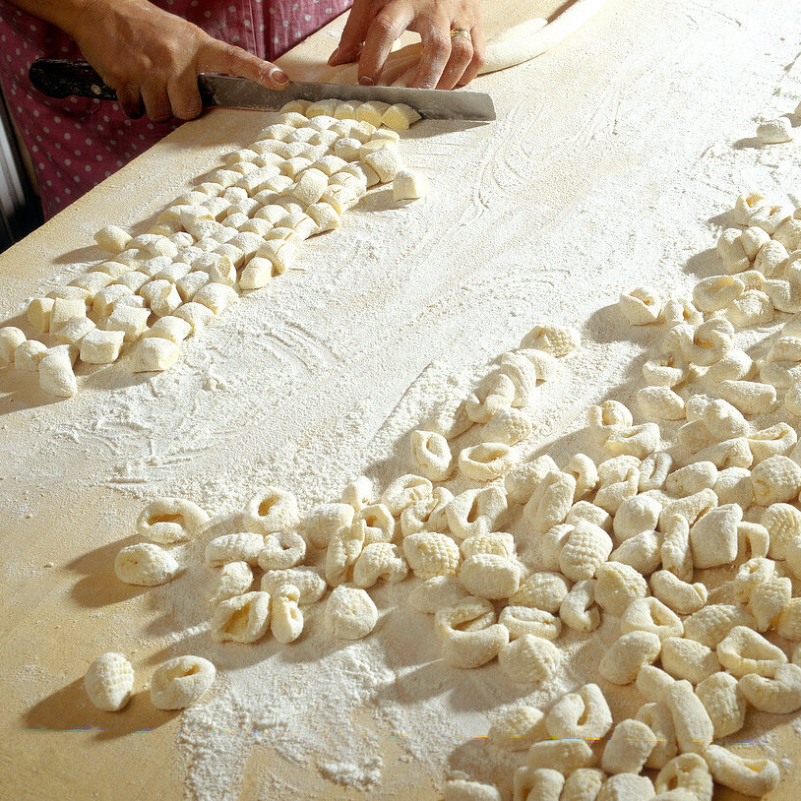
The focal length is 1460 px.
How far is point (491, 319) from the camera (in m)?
0.876
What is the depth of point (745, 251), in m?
0.886
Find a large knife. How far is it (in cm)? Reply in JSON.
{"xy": [267, 97], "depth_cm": 105.1}
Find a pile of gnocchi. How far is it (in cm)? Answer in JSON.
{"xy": [213, 242], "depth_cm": 92.5}
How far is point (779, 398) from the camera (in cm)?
81.1
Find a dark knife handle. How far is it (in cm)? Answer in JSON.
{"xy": [68, 79], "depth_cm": 105.1}
